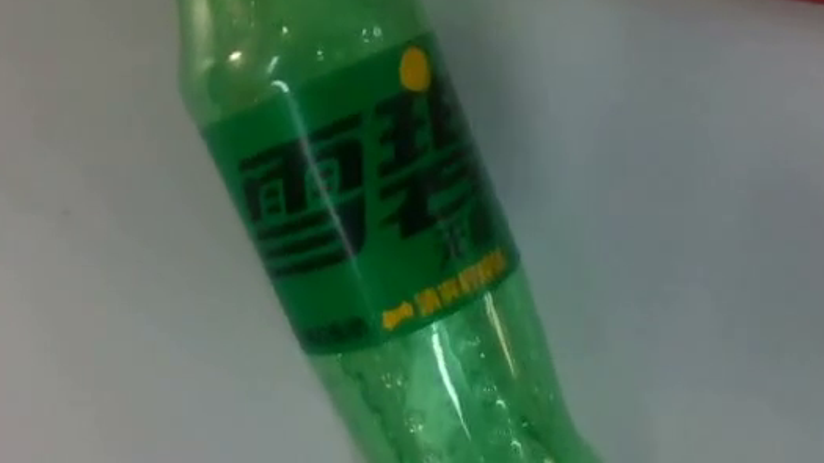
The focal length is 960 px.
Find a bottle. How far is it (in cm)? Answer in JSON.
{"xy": [317, 93], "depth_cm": 21.0}
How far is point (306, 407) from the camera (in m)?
0.278
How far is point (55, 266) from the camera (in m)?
0.261
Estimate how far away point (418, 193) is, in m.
0.216
